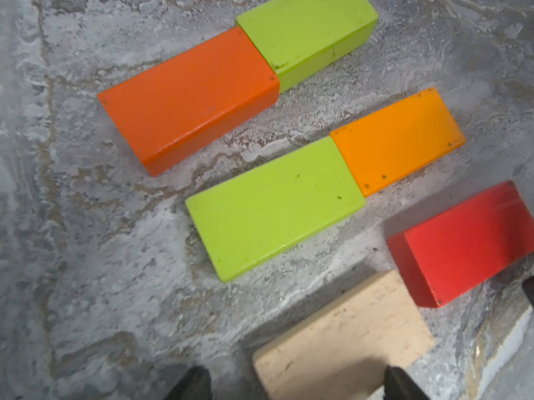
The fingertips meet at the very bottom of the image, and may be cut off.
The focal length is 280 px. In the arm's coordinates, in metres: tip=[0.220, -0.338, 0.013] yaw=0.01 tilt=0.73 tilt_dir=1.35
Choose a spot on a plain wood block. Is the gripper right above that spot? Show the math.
Plain wood block: pixel (341, 357)
Spot straight below the gripper: (298, 384)
Error right in the picture ~ 0.012 m
Error up in the picture ~ 0.009 m
Picture right, in the arm's axes = (cos(yaw), sin(yaw)) = (cos(0.01), sin(0.01)) = (1.000, 0.010)
Picture up, in the arm's axes = (-sin(yaw), cos(yaw)) = (-0.010, 1.000)
Move = error right * picture right + error up * picture up = 0.012 * (1.000, 0.010) + 0.009 * (-0.010, 1.000) = (0.012, 0.009) m
New position = tip + move = (0.220, -0.338) + (0.012, 0.009) = (0.232, -0.329) m
Distance to move = sqrt(0.012**2 + 0.009**2) = 0.015 m
Lined up (within 0.02 m)? 0.015 < 0.02, so yes
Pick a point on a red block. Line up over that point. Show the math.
Red block: pixel (465, 243)
Spot straight below the gripper: (298, 384)
Error right in the picture ~ 0.061 m
Error up in the picture ~ 0.044 m
Picture right, in the arm's axes = (cos(yaw), sin(yaw)) = (cos(0.01), sin(0.01)) = (1.000, 0.010)
Picture up, in the arm's axes = (-sin(yaw), cos(yaw)) = (-0.010, 1.000)
Move = error right * picture right + error up * picture up = 0.061 * (1.000, 0.010) + 0.044 * (-0.010, 1.000) = (0.061, 0.045) m
New position = tip + move = (0.220, -0.338) + (0.061, 0.045) = (0.281, -0.293) m
Distance to move = sqrt(0.061**2 + 0.045**2) = 0.076 m
Lined up before moving (within 0.02 m)? 0.076 >= 0.02, so no
